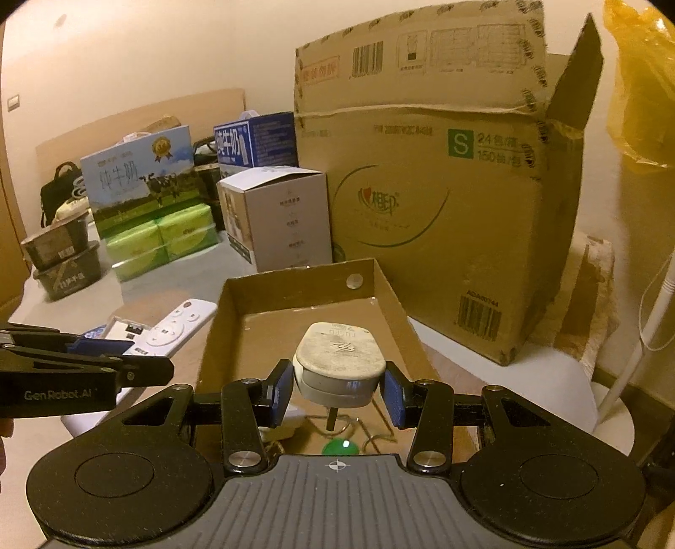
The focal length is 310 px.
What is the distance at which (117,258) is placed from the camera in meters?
0.56

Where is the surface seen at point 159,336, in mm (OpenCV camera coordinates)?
(-125, 31, 198)

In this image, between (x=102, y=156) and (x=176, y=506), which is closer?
(x=176, y=506)

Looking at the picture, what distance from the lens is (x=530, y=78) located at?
184 millimetres

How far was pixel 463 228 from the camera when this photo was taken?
30.7cm

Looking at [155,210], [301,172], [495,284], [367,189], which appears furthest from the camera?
[155,210]

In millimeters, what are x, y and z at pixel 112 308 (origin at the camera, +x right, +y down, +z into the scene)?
(-435, 32, 503)

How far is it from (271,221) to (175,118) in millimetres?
1460

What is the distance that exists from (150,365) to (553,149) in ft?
1.17

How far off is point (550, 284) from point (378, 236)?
0.841ft

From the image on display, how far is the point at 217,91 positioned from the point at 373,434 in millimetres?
2008

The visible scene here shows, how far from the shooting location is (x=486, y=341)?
1.109ft

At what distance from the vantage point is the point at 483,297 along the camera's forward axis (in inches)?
12.60

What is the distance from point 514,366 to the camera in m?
0.33

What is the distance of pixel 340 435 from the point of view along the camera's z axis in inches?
11.11

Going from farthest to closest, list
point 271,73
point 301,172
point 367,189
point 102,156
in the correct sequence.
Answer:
1. point 271,73
2. point 102,156
3. point 301,172
4. point 367,189

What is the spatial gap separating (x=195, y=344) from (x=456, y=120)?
1.389 ft

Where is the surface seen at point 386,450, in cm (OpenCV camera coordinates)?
(4.6, 14.5, 26.3)

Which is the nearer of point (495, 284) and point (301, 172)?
point (495, 284)

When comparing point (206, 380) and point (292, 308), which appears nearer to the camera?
point (206, 380)

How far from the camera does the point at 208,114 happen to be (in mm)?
1564

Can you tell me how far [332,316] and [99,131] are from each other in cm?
173.0

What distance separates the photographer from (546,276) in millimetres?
329
